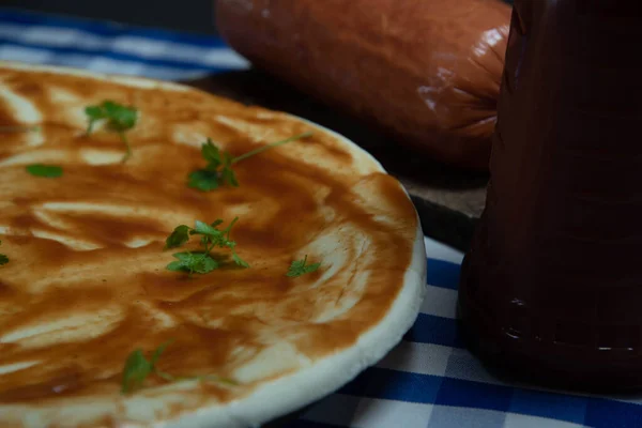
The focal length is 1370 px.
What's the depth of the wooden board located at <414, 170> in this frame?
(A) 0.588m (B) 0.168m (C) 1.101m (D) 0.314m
A

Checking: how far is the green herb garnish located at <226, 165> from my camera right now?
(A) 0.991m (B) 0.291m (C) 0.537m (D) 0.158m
C

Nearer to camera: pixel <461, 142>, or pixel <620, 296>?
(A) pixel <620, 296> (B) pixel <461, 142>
A

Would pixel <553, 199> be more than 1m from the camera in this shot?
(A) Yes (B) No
B

